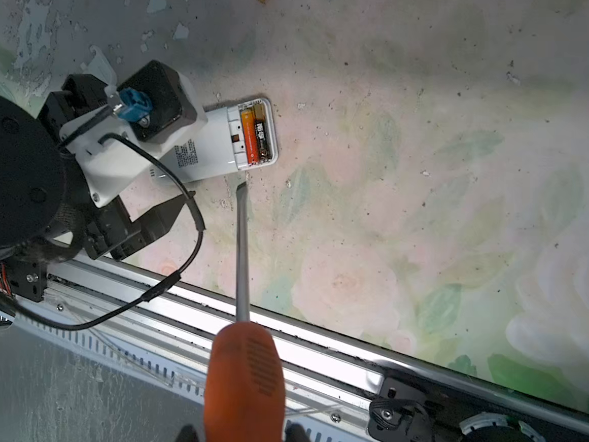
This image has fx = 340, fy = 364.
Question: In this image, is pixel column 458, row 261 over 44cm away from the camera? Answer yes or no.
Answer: No

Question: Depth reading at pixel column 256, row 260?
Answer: 33.9cm

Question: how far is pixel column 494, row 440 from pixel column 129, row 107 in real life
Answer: 36.1cm

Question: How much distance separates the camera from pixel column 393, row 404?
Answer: 32.7cm

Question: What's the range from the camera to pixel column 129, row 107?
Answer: 18.1cm

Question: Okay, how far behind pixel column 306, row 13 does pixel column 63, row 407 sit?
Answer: 13.0cm

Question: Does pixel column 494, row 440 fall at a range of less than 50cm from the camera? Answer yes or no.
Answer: Yes

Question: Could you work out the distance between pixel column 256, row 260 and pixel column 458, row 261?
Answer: 17.4cm

